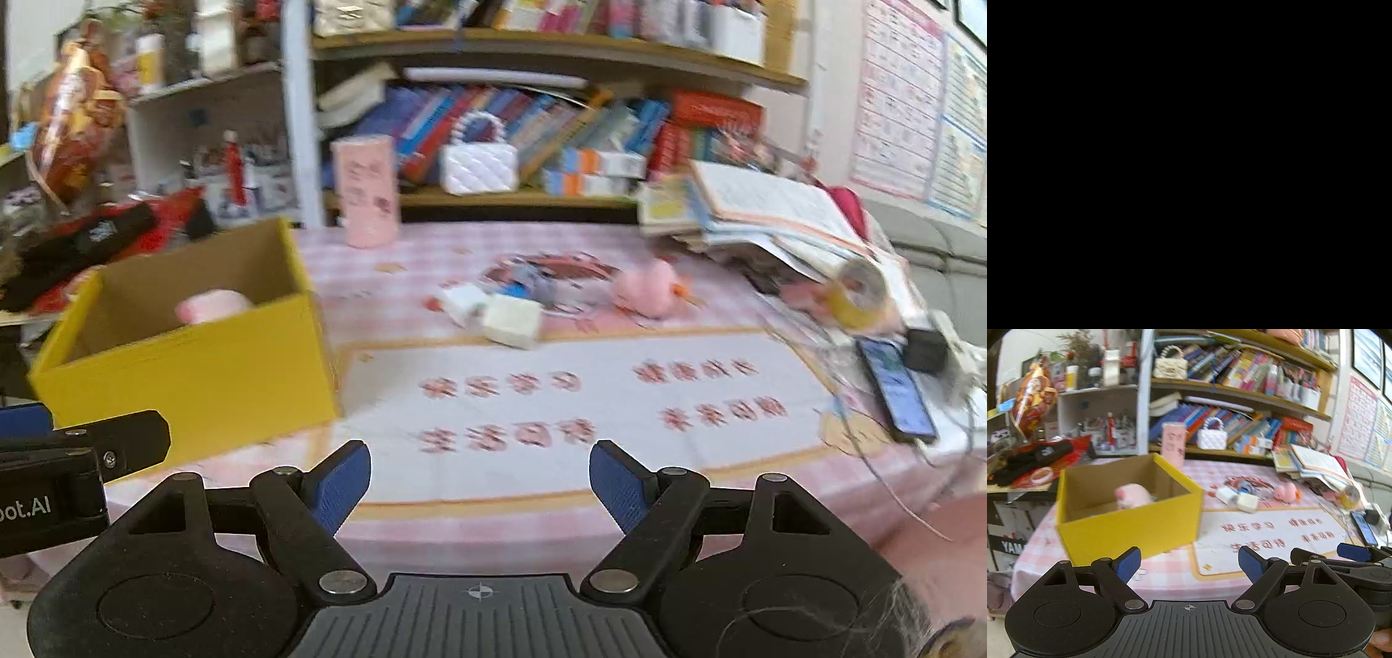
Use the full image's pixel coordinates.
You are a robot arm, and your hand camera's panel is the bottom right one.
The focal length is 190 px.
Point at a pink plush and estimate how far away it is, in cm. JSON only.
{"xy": [1133, 496], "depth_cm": 36.7}
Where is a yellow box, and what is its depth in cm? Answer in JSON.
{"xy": [1129, 524], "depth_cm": 26.3}
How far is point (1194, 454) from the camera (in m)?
0.81
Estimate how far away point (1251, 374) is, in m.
0.67
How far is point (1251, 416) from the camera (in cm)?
79.0
